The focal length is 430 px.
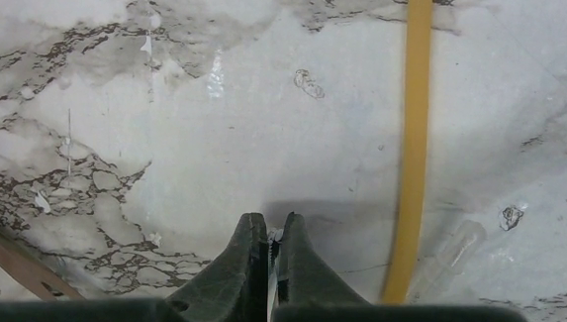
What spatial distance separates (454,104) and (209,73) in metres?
0.084

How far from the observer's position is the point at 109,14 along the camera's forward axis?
160 mm

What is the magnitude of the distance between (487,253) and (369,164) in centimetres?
4.9

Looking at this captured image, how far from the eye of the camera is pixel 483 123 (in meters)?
0.133

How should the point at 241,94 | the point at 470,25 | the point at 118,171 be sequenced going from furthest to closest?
the point at 118,171 → the point at 241,94 → the point at 470,25

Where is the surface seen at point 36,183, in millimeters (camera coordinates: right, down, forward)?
(-106, 10, 185)

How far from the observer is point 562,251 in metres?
0.134

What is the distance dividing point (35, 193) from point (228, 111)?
0.098 meters

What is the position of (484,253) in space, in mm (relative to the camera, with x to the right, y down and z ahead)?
(67, 31, 141)

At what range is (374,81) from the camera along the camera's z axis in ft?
0.457

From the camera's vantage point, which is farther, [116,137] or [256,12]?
[116,137]

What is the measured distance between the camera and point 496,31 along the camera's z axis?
0.417ft

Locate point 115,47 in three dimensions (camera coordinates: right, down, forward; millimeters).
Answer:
(-63, -42, 162)

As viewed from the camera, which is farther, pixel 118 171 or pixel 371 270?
pixel 118 171

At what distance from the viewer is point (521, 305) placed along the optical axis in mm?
141

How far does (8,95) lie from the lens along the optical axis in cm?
18.0

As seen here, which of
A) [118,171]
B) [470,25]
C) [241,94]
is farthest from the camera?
[118,171]

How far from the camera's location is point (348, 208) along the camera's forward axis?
150 mm

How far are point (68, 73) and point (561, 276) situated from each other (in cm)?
19.2

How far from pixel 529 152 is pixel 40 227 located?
7.70 inches

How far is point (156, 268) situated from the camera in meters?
0.177

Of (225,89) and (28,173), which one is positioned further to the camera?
(28,173)
